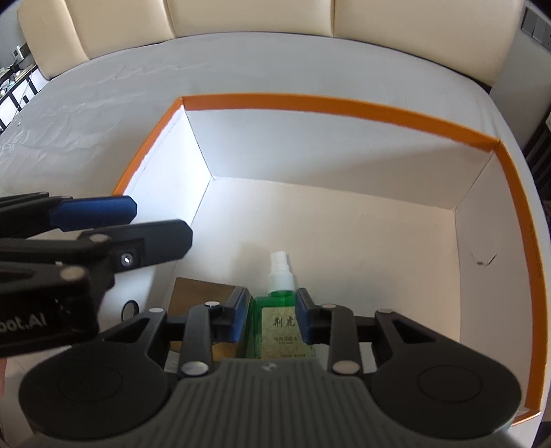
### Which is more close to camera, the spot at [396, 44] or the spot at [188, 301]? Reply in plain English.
Of the spot at [396, 44] and the spot at [188, 301], the one in front from the camera's view is the spot at [188, 301].

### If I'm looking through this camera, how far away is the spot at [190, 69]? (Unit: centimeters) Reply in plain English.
The spot at [190, 69] appears at a camera distance of 45.4 centimetres.

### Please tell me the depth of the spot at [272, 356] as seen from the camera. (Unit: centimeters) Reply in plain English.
In camera coordinates, the spot at [272, 356] has a depth of 17.1 centimetres.

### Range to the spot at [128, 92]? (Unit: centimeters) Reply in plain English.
The spot at [128, 92] is at a depth of 44.6 centimetres.

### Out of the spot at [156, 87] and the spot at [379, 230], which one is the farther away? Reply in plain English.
Looking at the spot at [156, 87] and the spot at [379, 230], the one further back is the spot at [156, 87].

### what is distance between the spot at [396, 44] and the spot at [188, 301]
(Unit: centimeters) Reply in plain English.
A string stretched from the spot at [396, 44] to the spot at [188, 301] would measure 67.7 centimetres.

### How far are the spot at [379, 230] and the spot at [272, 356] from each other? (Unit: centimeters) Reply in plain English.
From the spot at [379, 230] to the spot at [272, 356] it is 15.9 centimetres.

